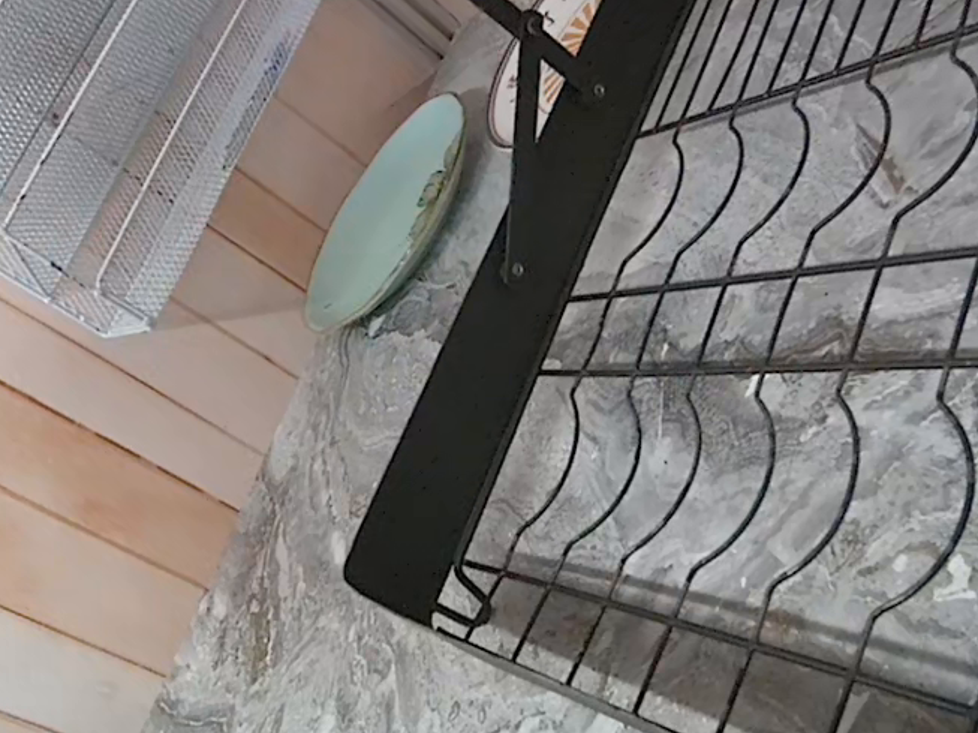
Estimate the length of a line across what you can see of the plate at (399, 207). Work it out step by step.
Real size ≈ 19.5 cm
Edge pixels: (320, 332), (460, 105)
Size in the image = √((460 - 320)² + (332 - 105)²) = 267 px
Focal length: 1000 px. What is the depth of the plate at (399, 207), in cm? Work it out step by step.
Distance = focal length × real size / size in the image = 1000 × 19.5 / 267 = 73.0 cm
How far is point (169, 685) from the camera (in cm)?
71.7
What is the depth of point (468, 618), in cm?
44.9
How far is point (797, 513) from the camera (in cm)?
34.5
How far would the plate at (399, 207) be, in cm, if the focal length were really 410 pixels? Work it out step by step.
Distance = focal length × real size / size in the image = 410 × 19.5 / 267 = 29.9 cm
